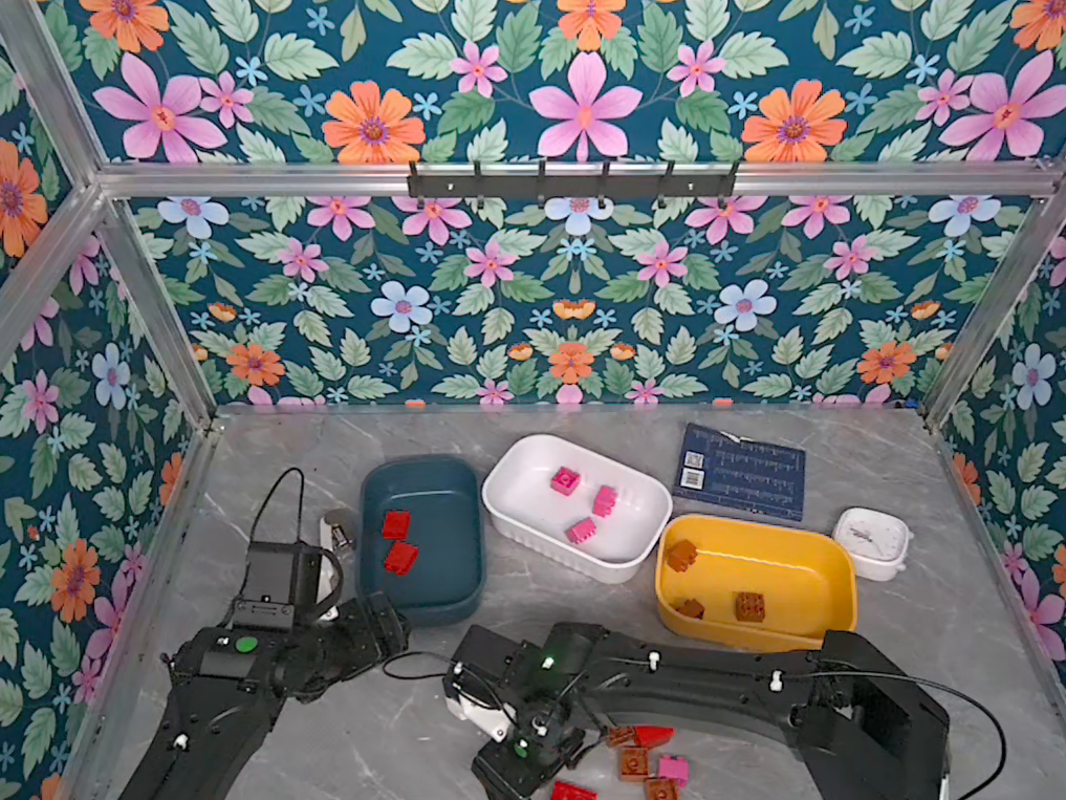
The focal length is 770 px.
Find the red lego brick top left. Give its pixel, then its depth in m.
(400, 562), 1.034 m
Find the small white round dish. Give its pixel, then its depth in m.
(877, 542), 1.024 m
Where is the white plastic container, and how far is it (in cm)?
(615, 539), 106.4 cm
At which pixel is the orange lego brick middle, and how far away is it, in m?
(633, 765), 0.864 m
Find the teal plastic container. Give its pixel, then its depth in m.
(446, 560), 1.034 m
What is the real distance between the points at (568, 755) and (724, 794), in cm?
23.9
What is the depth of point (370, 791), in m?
0.858
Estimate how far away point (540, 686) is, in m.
0.618
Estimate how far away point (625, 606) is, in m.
1.003
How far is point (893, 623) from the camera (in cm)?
99.2
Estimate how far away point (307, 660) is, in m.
0.621
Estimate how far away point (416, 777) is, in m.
0.868
